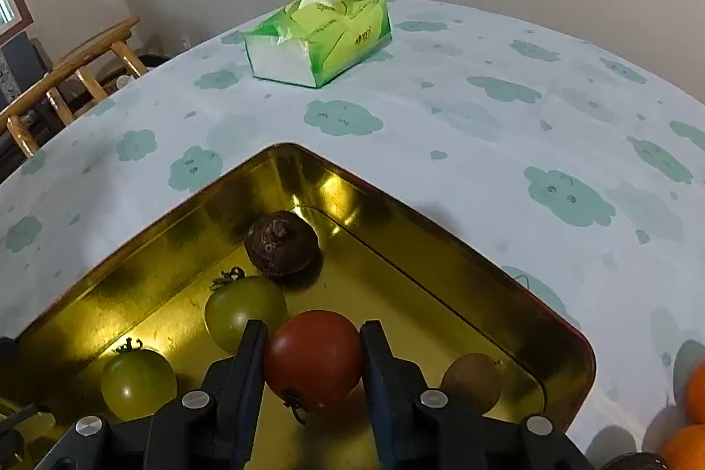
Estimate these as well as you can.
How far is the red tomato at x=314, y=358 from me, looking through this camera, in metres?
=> 0.099
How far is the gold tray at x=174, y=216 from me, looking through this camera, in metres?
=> 0.164
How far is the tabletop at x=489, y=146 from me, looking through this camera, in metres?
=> 0.222
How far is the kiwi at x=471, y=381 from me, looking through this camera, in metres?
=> 0.115
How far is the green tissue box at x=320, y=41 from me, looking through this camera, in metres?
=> 0.284
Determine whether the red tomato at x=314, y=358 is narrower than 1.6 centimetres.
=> nope
